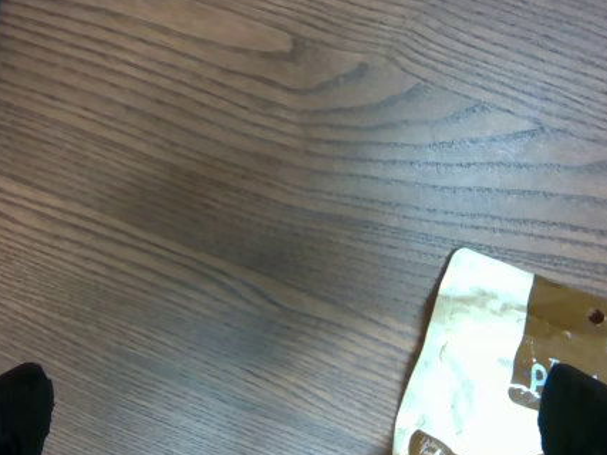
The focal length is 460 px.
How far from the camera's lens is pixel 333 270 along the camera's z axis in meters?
0.251

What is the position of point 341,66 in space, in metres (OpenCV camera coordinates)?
(0.020, -0.083, 0.237)

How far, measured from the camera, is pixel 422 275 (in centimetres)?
24.9

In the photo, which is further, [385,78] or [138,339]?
[138,339]

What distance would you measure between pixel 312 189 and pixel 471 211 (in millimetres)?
84

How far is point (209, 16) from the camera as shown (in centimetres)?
23.7

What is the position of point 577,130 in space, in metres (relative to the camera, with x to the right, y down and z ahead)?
(0.139, -0.049, 0.235)

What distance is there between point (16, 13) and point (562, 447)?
11.74 inches

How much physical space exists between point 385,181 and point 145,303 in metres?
0.149

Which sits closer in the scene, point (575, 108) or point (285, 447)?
point (575, 108)

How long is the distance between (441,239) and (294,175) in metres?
0.084

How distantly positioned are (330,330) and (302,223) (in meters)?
0.061

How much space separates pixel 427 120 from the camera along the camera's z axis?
0.238m

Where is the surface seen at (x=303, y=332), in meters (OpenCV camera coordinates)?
(0.000, 0.058, 0.256)

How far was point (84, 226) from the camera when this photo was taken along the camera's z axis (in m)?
0.254

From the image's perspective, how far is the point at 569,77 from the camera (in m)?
0.232

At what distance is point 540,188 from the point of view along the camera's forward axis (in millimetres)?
240

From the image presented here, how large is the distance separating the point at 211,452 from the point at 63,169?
0.183 metres

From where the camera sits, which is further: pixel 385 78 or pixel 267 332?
pixel 267 332

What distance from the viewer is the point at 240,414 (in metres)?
0.264

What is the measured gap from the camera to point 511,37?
23.1cm
